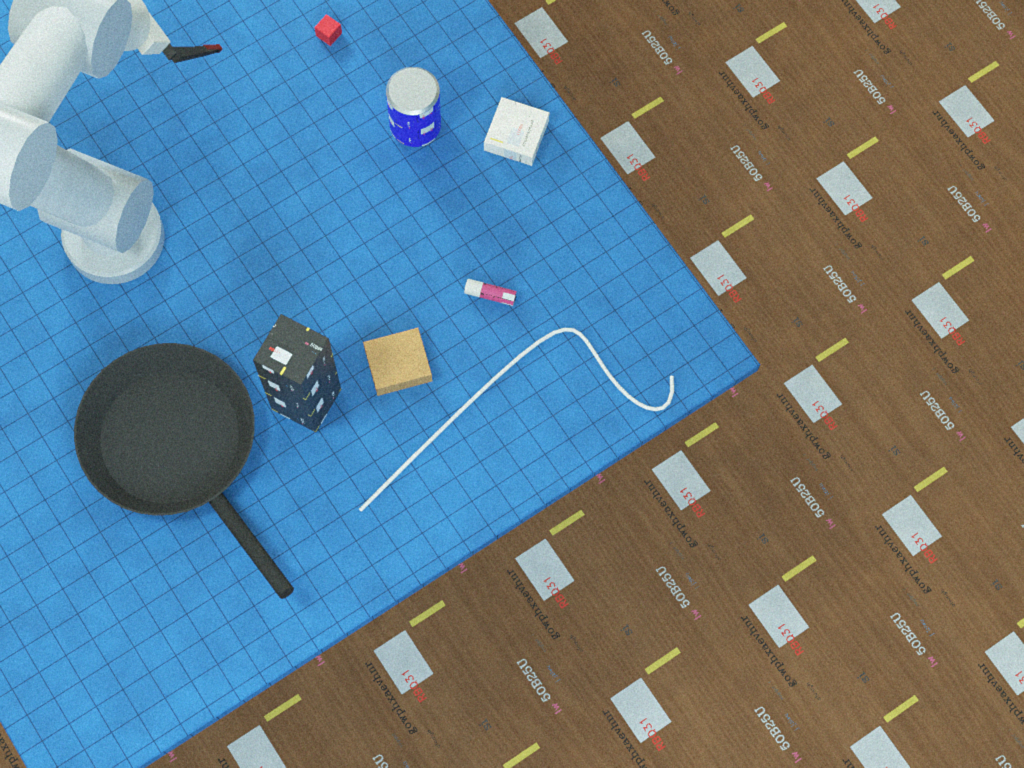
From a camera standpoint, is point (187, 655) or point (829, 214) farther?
point (829, 214)

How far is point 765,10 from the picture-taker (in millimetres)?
3608

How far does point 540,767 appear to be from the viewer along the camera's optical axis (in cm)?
313.2

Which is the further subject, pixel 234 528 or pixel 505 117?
pixel 505 117

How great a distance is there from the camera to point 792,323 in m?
3.40

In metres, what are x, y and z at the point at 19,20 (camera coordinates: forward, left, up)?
(2.181, 0.604, 0.446)

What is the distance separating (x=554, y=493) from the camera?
94.10 inches

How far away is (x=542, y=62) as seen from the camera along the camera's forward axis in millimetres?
3564

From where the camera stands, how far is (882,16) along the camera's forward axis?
11.838 ft

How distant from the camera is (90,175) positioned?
2.23 m

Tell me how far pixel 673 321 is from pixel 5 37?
1056mm

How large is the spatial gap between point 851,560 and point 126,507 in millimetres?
1469

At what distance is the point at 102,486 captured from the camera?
7.701 ft

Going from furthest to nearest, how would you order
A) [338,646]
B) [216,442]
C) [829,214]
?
[829,214] → [338,646] → [216,442]

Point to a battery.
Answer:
(490, 292)

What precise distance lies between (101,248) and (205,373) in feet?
0.73

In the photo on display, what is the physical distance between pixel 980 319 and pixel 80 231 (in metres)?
1.81

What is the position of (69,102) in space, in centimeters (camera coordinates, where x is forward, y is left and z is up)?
(255.9, 63.7, 40.5)
